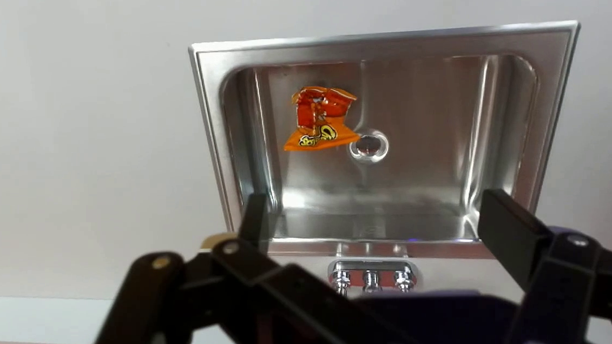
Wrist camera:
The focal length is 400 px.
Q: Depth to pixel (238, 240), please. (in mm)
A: around 119 millimeters
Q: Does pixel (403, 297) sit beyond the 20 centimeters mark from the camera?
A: no
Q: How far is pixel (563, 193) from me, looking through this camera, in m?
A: around 0.593 meters
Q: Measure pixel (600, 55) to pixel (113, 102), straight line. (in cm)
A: around 64.5 centimeters
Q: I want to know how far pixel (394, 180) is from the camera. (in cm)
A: around 71.2 centimeters
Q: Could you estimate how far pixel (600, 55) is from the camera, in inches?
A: around 19.1 inches
